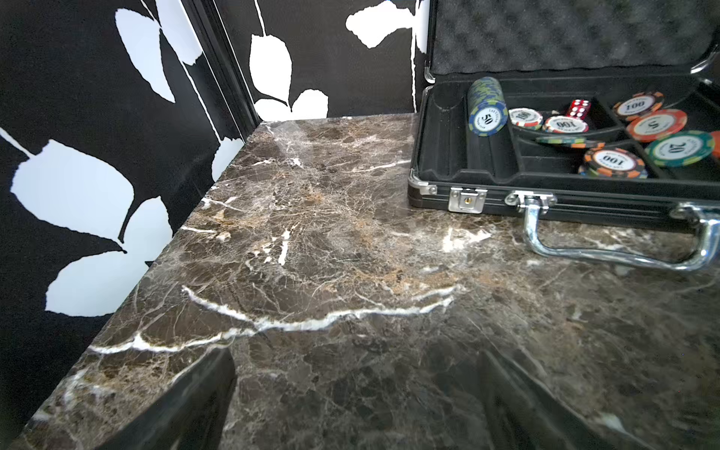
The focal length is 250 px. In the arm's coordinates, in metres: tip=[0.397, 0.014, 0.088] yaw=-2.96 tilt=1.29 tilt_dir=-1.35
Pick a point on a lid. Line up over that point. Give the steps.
Lid: at (486, 35)
Spot straight below the gripper: (369, 411)
Error right in the picture: about 0.167 m
Error up in the picture: about 0.336 m
Picture right, in the arm's axes = (cos(yaw), sin(yaw)) = (cos(-2.96), sin(-2.96)) = (-0.984, -0.181)
Picture up, in the arm's axes = (-sin(yaw), cos(yaw)) = (0.181, -0.984)
Move = error right * picture right + error up * picture up = 0.167 * (-0.984, -0.181) + 0.336 * (0.181, -0.984) = (-0.104, -0.361) m
Target = tip + move = (0.397, 0.014) + (-0.104, -0.361) = (0.293, -0.347) m
Length of the move = sqrt((-0.104)^2 + (-0.361)^2) = 0.376 m
Lined up before moving (within 0.02 m)? 0.376 >= 0.02, so no
